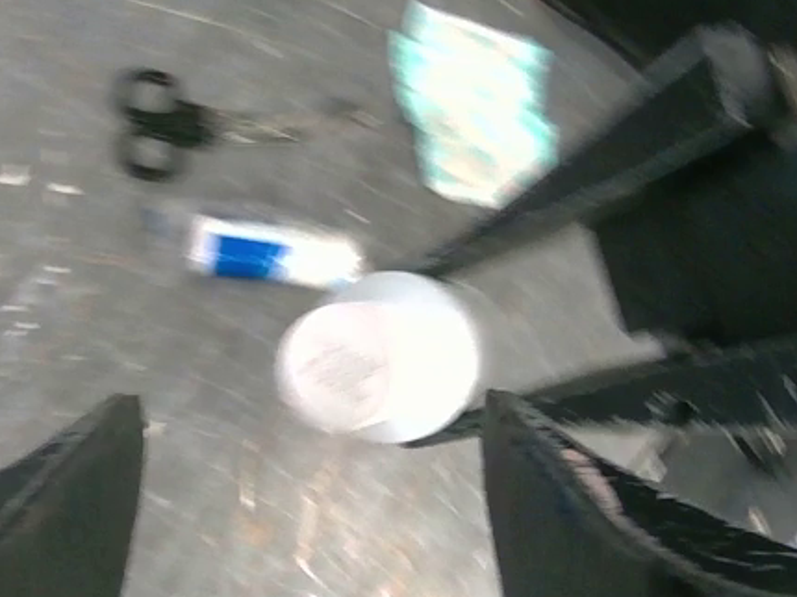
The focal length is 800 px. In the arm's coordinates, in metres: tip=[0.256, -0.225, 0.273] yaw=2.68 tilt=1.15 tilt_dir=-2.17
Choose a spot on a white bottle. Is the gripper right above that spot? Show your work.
White bottle: at (380, 353)
Going straight down, the gripper lands at: (157, 475)
Error right in the picture ≈ 0.021 m
Error up in the picture ≈ 0.015 m
Picture right, in the arm's axes = (cos(yaw), sin(yaw)) = (cos(2.68), sin(2.68)) = (-0.895, 0.445)
Picture up, in the arm's axes = (-sin(yaw), cos(yaw)) = (-0.445, -0.895)
Move = error right × picture right + error up × picture up = 0.021 × (-0.895, 0.445) + 0.015 × (-0.445, -0.895) = (-0.025, -0.004) m
Goal = tip + move = (0.256, -0.225) + (-0.025, -0.004) = (0.231, -0.229) m
Length of the move = √((-0.025)² + (-0.004)²) = 0.025 m
Lined up (within 0.02 m)? 0.025 ≥ 0.02, so no
